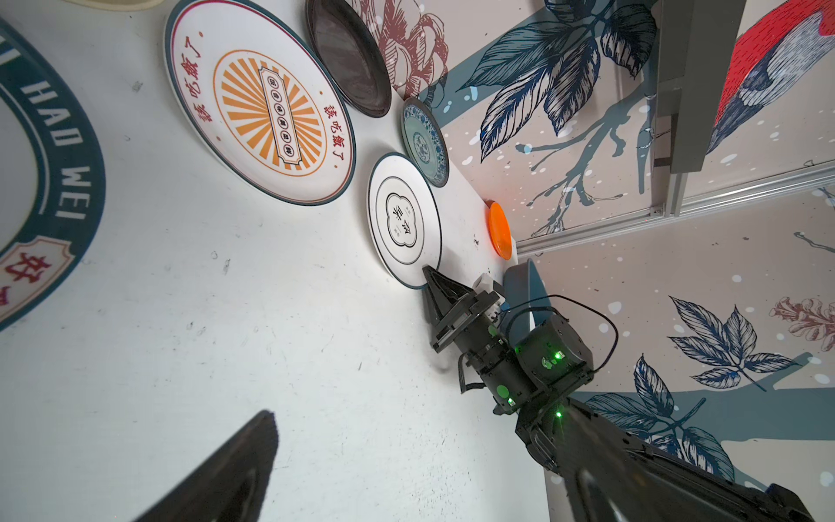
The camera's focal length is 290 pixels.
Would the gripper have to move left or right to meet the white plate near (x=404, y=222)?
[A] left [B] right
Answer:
A
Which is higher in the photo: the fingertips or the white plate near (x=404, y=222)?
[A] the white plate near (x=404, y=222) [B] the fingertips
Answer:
A
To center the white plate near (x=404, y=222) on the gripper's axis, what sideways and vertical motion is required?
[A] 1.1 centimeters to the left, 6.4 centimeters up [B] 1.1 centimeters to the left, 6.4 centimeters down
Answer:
B
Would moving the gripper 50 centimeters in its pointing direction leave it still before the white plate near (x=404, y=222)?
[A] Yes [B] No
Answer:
B
